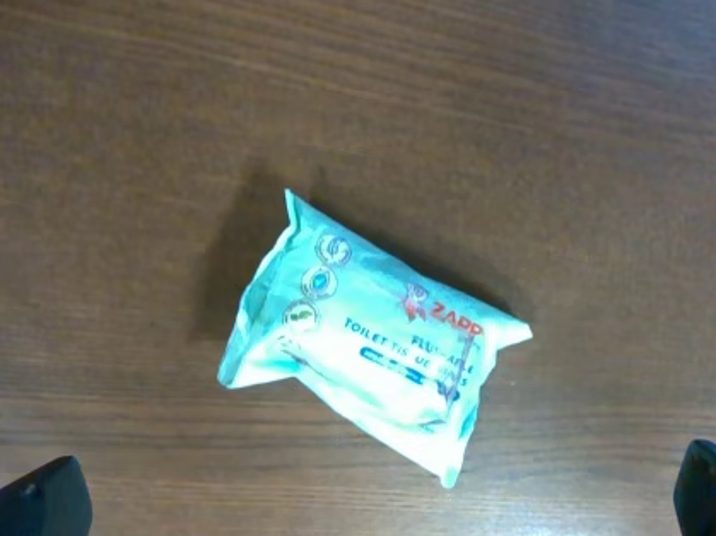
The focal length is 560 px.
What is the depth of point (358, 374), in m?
0.222
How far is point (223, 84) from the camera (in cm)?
23.0
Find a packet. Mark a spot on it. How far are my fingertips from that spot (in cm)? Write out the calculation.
Where the fingertips would meet: pixel (364, 485), depth ≈ 9.5 cm
Packet: pixel (387, 340), depth ≈ 22.2 cm
Forward = object depth − fingertip depth = 22.2 − 9.5 = 12.7 cm
Right of the fingertips ≈ 0.8 cm
Down from the fingertips ≈ -1.3 cm
Distance = √(forward² + right² + down²) = √(12.7² + 0.8² + (-1.3)²) = 12.8 cm
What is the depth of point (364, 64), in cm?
24.1
